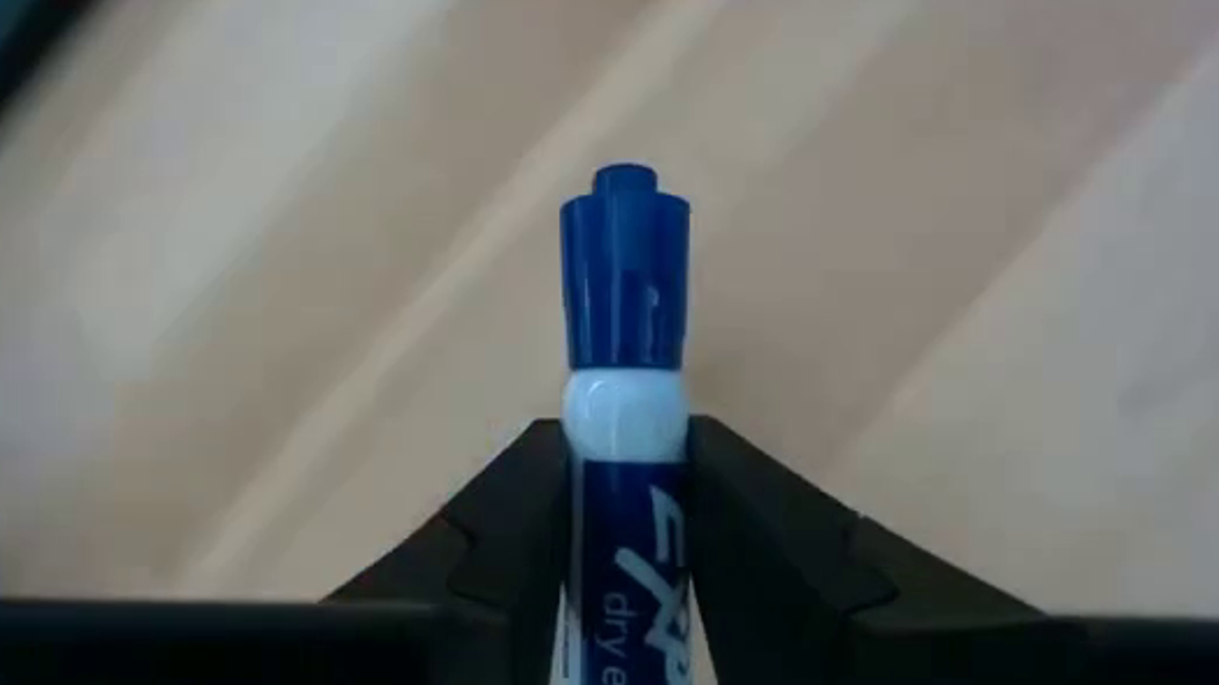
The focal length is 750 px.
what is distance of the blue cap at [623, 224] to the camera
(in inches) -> Approximately 3.8 inches.
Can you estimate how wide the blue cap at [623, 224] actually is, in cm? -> roughly 1.6 centimetres
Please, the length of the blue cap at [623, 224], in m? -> Best guess, 0.027 metres.
